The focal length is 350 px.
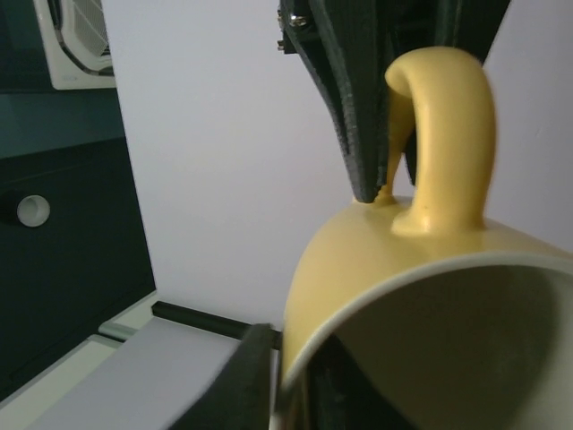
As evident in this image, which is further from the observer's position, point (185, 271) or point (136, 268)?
point (136, 268)

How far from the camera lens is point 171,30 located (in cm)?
61.5

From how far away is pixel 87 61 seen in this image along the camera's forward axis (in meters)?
1.88

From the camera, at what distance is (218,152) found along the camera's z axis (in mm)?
666

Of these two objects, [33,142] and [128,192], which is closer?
[33,142]

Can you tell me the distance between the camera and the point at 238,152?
650 mm

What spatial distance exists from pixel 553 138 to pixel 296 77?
1.238 ft

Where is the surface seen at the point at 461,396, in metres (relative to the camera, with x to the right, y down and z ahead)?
(0.060, 0.061, 0.116)

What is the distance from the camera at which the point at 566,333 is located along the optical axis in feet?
0.30

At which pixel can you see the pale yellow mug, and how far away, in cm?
(430, 270), 6.1 cm

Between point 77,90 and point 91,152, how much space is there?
370 mm

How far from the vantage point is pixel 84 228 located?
1.89 metres

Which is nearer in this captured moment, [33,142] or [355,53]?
[355,53]

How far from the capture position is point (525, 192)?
0.51m

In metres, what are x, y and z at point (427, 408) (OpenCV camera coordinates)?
(0.049, 0.066, 0.119)

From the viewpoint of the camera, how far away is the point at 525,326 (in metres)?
0.10

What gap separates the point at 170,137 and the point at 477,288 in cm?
67.8

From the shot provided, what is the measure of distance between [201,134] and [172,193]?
6.08 inches
